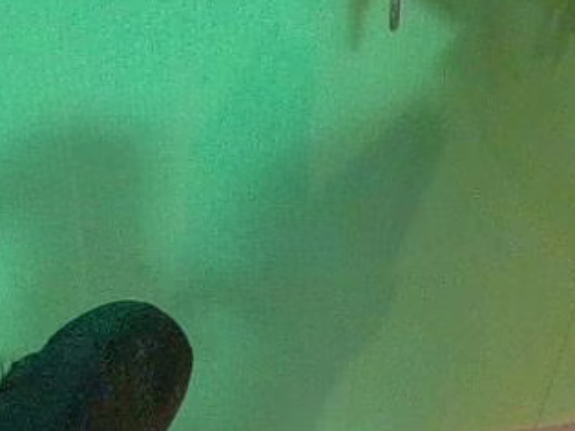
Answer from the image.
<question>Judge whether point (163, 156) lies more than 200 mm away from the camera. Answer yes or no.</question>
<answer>yes</answer>
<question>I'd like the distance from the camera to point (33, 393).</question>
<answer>Somewhere near 75 mm.</answer>
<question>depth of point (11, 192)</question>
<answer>Looks like 259 mm.</answer>
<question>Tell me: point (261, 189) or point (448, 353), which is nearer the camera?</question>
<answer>Point (261, 189), by the look of it.</answer>
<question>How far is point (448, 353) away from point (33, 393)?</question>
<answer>I'd say 292 mm.</answer>
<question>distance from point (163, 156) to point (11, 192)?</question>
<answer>Just about 52 mm.</answer>
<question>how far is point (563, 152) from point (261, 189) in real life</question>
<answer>~125 mm</answer>
